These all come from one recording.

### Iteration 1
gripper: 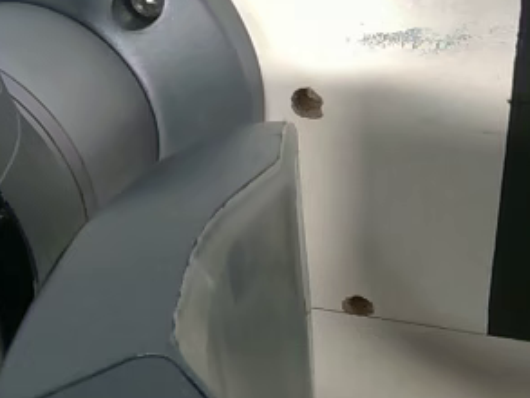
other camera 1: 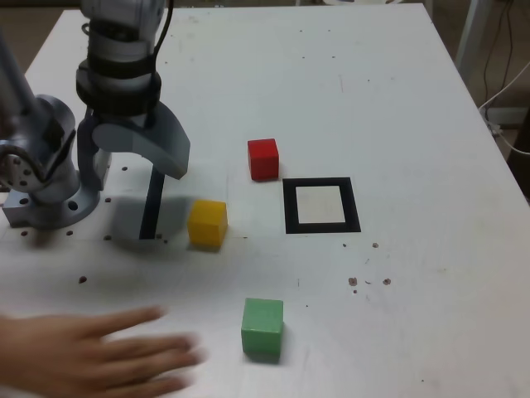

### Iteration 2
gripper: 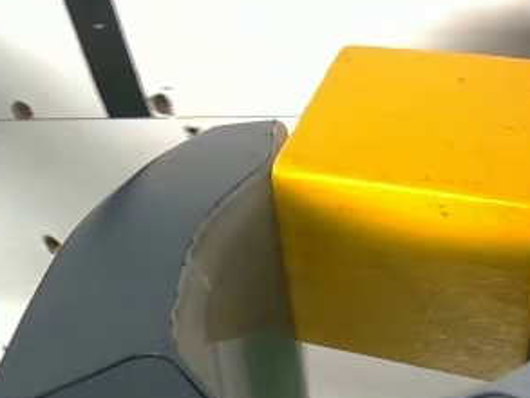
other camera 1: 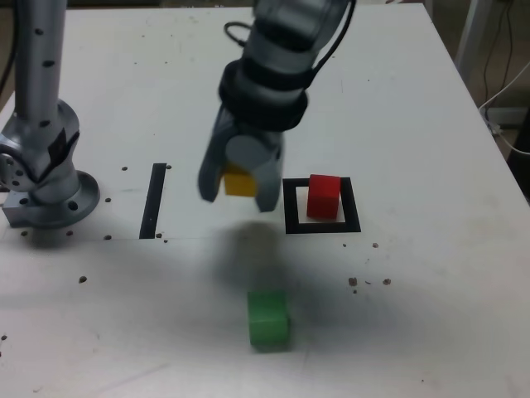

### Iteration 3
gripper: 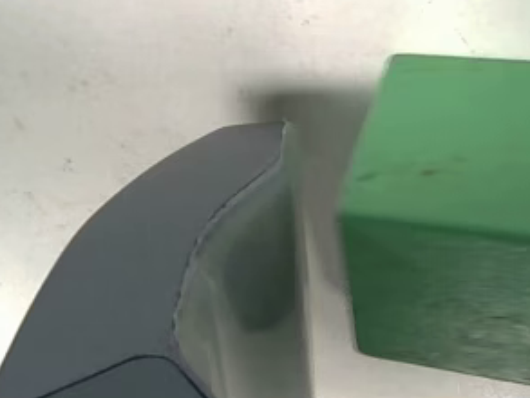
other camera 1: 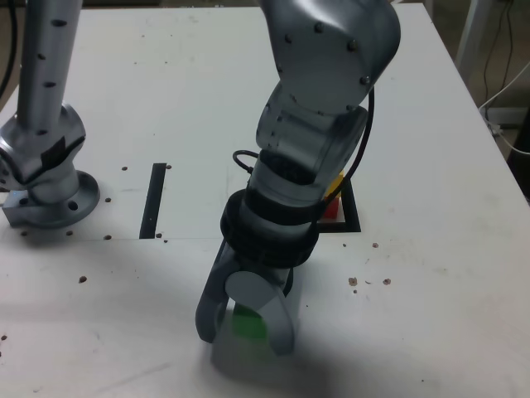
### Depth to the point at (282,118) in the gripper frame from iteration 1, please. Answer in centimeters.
19.3 cm, roughly.

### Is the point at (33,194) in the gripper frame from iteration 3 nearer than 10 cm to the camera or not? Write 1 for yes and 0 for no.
0

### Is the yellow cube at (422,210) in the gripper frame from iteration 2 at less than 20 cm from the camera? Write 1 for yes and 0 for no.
1

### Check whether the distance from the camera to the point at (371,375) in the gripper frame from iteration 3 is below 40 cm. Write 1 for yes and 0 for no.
1

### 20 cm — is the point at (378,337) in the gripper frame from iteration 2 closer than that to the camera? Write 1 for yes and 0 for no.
1

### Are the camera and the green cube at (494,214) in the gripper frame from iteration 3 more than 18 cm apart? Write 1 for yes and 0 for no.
0

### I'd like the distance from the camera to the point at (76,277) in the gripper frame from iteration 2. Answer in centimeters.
I'd say 8.8 cm.

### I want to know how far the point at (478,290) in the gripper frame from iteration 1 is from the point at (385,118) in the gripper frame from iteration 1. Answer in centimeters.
My estimate is 6.0 cm.

